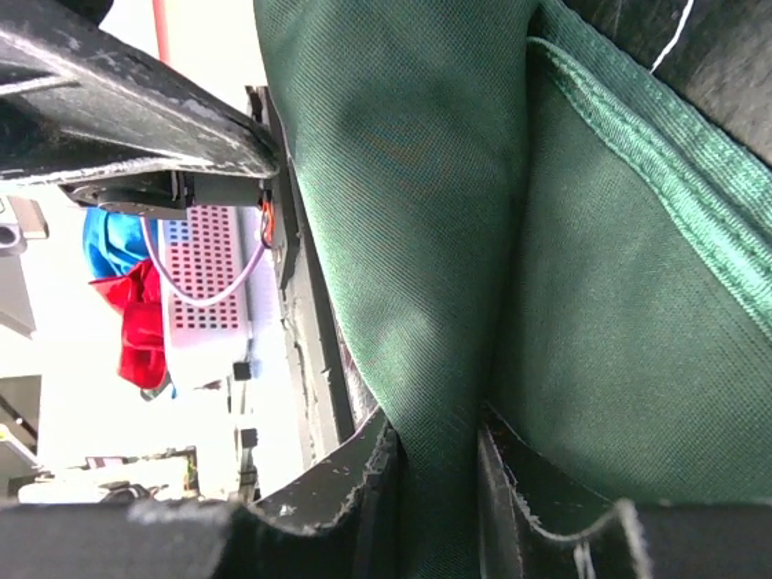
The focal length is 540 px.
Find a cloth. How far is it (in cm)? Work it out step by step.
Pixel: (132, 295)
Endpoints: (123, 275), (158, 387)
Apparent size = √((158 - 123)² + (387 - 275)²) = 117 px
True size ≈ 15.7 cm
Distance from the camera = focal length × true size / apparent size = 540 × 15.7 / 117 = 72.5 cm
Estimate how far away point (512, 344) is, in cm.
13.5
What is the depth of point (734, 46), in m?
0.076
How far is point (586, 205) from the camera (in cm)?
10.7
